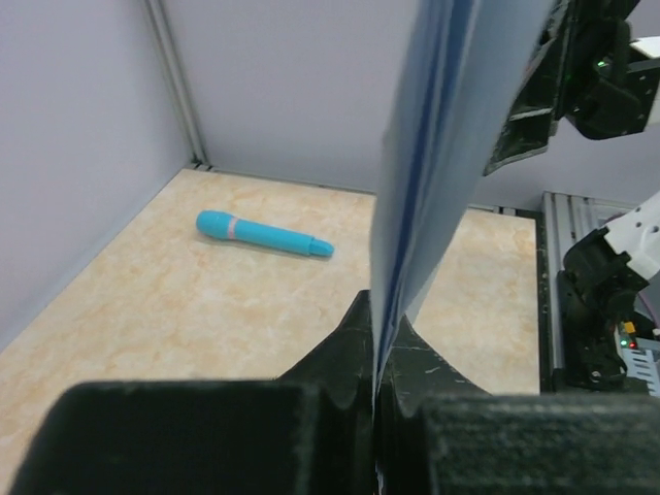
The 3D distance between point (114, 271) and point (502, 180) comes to 69.7 cm.
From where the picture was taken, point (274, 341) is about 62.1 cm away.
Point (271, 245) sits 74.6 cm from the camera.
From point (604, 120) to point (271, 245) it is 53.2 cm.
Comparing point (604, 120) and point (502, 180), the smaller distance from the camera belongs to point (604, 120).
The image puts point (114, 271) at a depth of 74.4 cm.
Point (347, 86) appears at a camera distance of 80.6 cm.
